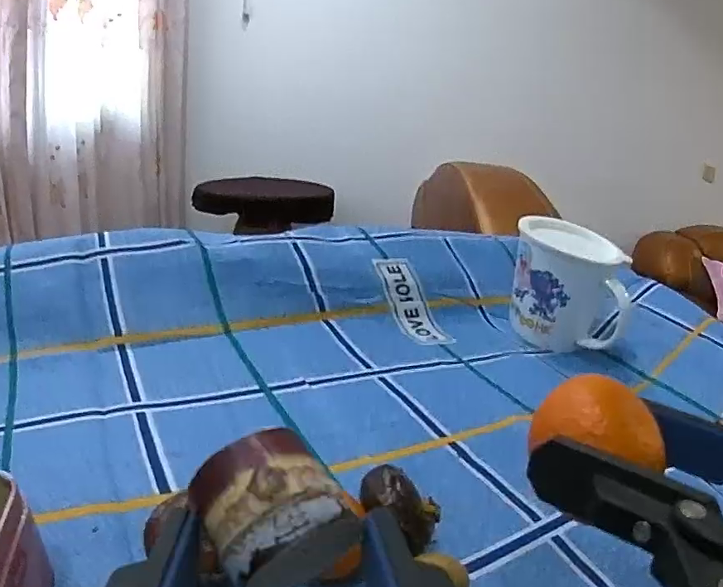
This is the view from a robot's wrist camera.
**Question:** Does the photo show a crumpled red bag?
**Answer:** no

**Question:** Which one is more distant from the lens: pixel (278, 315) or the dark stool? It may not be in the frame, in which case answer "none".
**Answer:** the dark stool

